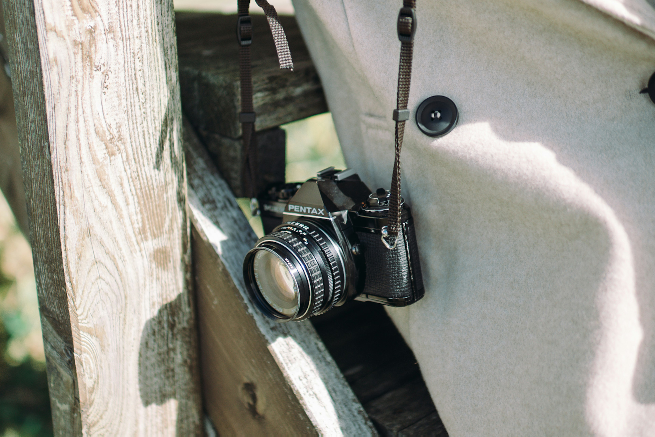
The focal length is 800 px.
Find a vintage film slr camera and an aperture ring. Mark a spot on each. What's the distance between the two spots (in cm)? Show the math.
Vintage film slr camera: pixel (329, 249), depth: about 57.7 cm
Aperture ring: pixel (327, 260), depth: about 57.3 cm
Offset in the image plane: about 0.7 cm
Depth offset = 57.7 - 57.3 = 0.4 cm
Distance = sqrt(offset in the image plane^2 + depth offset^2) = sqrt(0.7^2 + 0.4^2) = 0.8 cm
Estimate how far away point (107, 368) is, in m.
0.592
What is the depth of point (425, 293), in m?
0.578
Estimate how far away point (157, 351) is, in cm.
62.2
